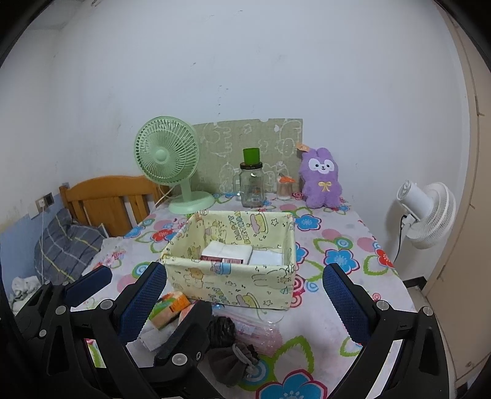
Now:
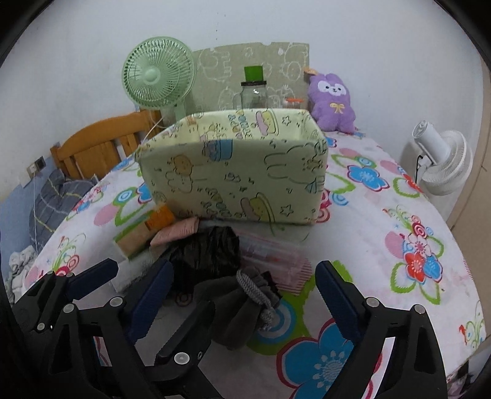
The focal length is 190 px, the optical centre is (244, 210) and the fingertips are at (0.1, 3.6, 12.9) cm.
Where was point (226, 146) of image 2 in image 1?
[226, 268]
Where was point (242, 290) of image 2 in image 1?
[235, 356]
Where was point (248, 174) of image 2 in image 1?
[241, 283]
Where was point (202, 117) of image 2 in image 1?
[206, 215]
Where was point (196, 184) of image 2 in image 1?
[205, 284]
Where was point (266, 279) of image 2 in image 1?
[250, 350]
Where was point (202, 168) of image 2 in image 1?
[210, 276]
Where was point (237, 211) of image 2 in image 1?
[234, 301]
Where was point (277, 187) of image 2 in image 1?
[261, 290]
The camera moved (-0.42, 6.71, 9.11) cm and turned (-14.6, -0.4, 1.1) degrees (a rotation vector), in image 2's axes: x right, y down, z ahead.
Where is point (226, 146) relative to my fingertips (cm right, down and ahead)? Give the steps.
In image 1: (226, 268)
Lens distortion: too large to triangulate
Estimated depth ≈ 15.4 cm
Right of the camera ≈ -1.5 cm
Down from the camera ≈ -5.4 cm
From the fingertips = (right, down, depth) − fingertips = (-1.5, -5.4, 15.4) − (0.1, 3.6, 12.9) = (-1.6, -9.0, 2.5) cm
If I closed now, would that point be between the fingertips? no
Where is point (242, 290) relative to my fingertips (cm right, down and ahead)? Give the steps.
In image 1: (235, 356)
Lens distortion: too large to triangulate
Estimated depth ≈ 11.8 cm
Right of the camera ≈ -0.1 cm
Down from the camera ≈ 5.3 cm
From the fingertips = (right, down, depth) − fingertips = (-0.1, 5.3, 11.8) − (0.1, 3.6, 12.9) = (-0.2, 1.7, -1.1) cm
If I closed now, would that point be between the fingertips? maybe
